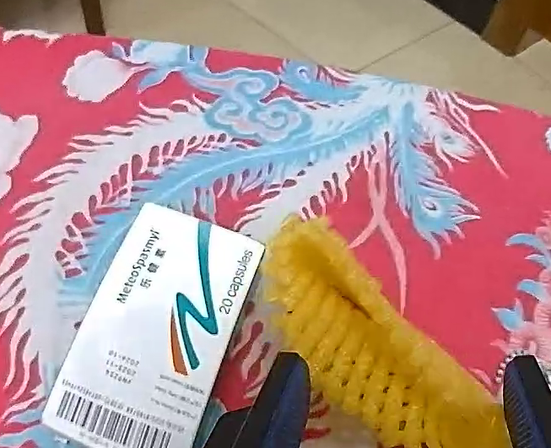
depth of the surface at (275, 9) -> Somewhere near 127.4 centimeters.
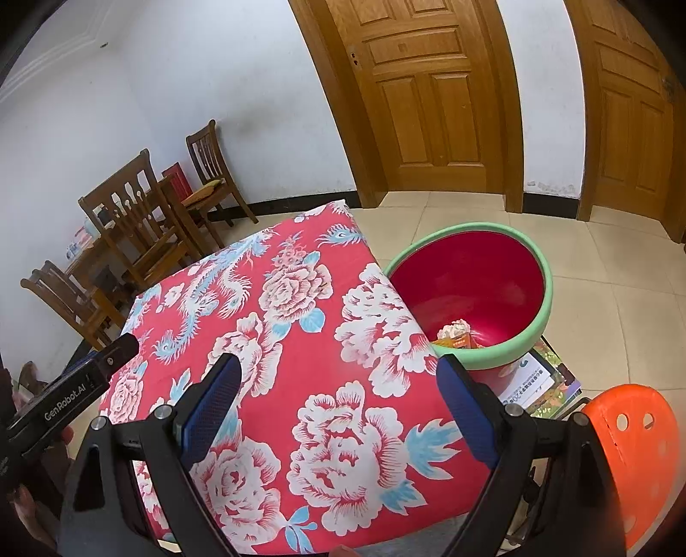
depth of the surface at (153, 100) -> Somewhere near 149.4 centimeters.
